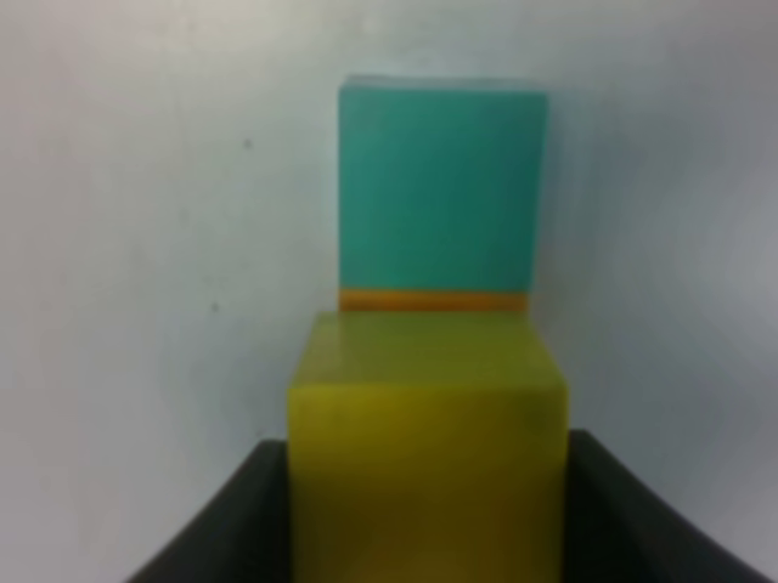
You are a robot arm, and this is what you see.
Tell me the width of the teal cube at (x=439, y=182) in the real world.
A) 0.8 in
B) 1.2 in
C) 2.6 in
D) 1.8 in
D
Figure out whether the teal cube at (x=439, y=182) or the yellow cube at (x=427, y=460) is nearer the camera.
A) the yellow cube
B) the teal cube
A
Let me know the depth of the orange cube at (x=432, y=299).
A) 2.7 in
B) 6.7 in
C) 4.3 in
B
